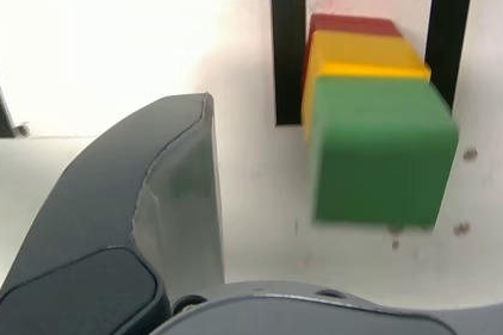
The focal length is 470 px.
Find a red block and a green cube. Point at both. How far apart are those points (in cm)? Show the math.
Red block: pixel (376, 26), depth: about 22.0 cm
Green cube: pixel (384, 134), depth: about 14.5 cm
Offset in the image plane: about 5.8 cm
Depth offset = 22.0 - 14.5 = 7.5 cm
Total distance = sqrt(offset in the image plane^2 + depth offset^2) = sqrt(5.8^2 + 7.5^2) = 9.5 cm
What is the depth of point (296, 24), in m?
0.24
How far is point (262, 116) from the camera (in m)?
0.28
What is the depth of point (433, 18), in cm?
23.5
